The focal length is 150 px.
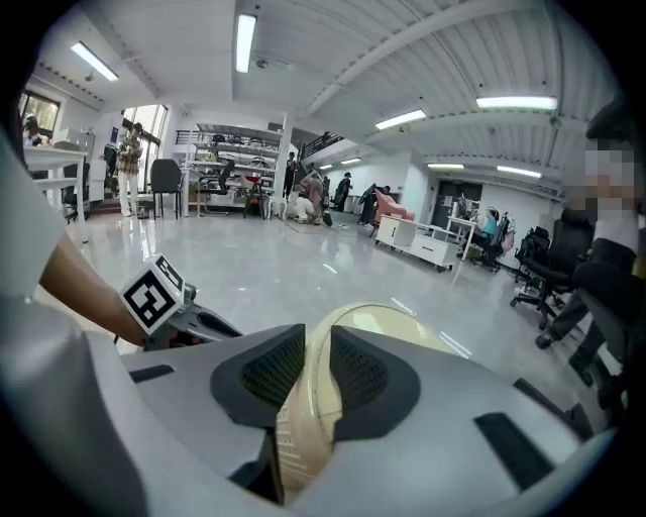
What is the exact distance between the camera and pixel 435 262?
1345mm

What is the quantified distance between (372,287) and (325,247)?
2.481 feet

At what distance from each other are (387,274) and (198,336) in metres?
1.169

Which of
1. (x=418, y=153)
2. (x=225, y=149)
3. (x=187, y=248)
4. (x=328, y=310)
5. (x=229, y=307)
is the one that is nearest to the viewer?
(x=229, y=307)

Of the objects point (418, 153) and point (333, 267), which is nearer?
point (333, 267)

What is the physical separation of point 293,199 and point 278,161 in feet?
3.654

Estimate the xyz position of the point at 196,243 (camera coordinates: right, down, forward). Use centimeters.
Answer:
(-101.1, -7.7, 104.6)

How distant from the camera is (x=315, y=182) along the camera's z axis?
280.7 cm

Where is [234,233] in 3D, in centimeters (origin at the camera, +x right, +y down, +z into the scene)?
(-90.9, -20.8, 149.6)

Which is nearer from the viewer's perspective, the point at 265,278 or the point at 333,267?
the point at 265,278

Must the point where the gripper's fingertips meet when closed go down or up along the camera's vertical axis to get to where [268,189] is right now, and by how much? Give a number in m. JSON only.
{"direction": "up", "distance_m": 1.461}

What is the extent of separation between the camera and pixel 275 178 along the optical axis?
339.9cm

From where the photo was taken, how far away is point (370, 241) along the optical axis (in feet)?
7.617

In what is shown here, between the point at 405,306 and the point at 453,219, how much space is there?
297.0 cm

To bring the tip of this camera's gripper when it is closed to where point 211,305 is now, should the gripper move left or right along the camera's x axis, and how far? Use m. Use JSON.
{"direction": "left", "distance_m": 0.406}

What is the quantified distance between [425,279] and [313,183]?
252.2 centimetres

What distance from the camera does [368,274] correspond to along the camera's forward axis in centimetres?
105.5

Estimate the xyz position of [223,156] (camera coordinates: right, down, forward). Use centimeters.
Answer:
(-203.5, -205.6, 257.9)

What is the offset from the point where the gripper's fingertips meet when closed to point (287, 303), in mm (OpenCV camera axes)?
(-129, 156, 502)

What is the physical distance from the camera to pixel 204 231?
138.9cm

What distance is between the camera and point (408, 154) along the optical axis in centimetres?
403.0

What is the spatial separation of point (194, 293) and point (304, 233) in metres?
1.845

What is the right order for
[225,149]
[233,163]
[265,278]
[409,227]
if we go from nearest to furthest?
[265,278] < [409,227] < [233,163] < [225,149]

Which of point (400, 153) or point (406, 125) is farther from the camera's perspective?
point (400, 153)

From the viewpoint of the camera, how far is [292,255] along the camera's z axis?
1.155 meters

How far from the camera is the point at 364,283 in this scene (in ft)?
2.987

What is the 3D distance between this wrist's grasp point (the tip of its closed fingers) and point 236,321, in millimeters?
480
